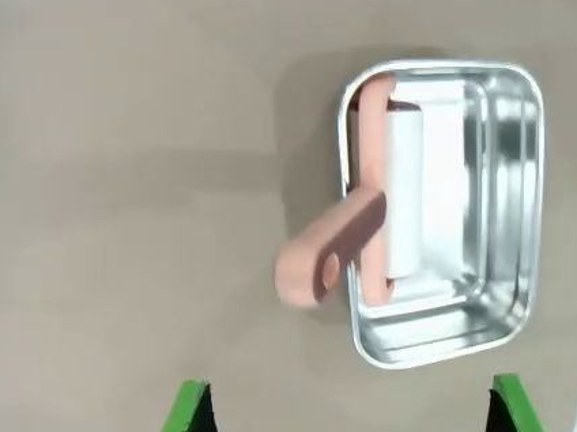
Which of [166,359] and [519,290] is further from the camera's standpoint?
[166,359]

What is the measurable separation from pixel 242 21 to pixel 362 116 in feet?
0.33

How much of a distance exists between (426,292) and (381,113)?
0.15 metres

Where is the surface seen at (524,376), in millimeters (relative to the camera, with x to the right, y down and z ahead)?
(207, 142, 385)

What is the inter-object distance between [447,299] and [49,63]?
1.042ft

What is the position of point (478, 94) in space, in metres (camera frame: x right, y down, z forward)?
(0.126, -0.084, 0.310)

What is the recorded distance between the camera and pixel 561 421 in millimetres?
410

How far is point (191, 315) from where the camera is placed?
1.079 ft

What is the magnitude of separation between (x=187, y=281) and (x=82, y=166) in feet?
0.34

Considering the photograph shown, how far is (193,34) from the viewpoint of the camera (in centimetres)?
28.4

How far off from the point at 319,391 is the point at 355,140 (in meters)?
0.20

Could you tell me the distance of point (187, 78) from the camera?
0.952 feet

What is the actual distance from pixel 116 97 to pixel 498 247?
27.7 centimetres

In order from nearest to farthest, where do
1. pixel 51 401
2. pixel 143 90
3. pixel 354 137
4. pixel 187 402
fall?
pixel 187 402 → pixel 354 137 → pixel 143 90 → pixel 51 401

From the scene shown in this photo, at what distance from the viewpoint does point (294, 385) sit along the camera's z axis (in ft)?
1.16

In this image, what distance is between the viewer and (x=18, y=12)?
0.864ft

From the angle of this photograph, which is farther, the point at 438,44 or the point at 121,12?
the point at 438,44

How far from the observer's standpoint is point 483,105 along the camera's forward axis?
313mm

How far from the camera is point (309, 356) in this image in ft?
1.15

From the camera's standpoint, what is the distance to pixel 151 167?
0.987 feet

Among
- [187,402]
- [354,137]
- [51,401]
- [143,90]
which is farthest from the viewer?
[51,401]

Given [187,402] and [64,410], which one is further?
[64,410]

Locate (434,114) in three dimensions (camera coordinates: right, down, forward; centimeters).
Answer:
(9.6, -6.9, 31.4)
